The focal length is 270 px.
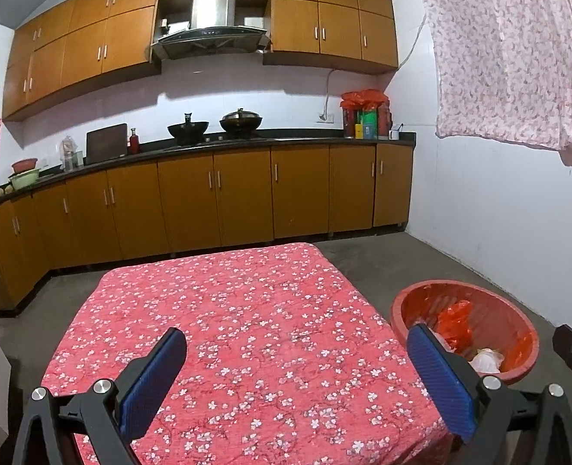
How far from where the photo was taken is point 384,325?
1.201 ft

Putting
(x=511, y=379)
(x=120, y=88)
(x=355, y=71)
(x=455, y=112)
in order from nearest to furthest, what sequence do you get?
(x=511, y=379) → (x=455, y=112) → (x=120, y=88) → (x=355, y=71)

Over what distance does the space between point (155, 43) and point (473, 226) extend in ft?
8.28

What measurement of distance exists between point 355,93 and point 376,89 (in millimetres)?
271

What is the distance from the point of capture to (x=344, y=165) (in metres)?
1.87

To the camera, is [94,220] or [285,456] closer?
[285,456]

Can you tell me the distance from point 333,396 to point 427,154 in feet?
6.64

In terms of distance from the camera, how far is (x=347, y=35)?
1.72 m

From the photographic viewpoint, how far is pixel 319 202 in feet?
6.31

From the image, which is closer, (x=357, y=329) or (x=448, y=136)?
(x=357, y=329)

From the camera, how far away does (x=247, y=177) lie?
1.75m

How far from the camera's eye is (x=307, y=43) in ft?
5.55

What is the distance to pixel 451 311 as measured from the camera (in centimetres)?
39.4

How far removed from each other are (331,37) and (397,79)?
0.70 m

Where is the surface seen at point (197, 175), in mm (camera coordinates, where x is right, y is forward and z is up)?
(-584, 1666, 376)

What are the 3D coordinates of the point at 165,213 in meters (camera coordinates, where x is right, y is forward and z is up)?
(-0.817, 1.682, 0.140)

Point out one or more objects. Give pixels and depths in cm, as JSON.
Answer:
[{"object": "red flowered cloth", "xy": [247, 338], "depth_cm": 35.7}]

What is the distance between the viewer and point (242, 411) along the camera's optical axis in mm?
237
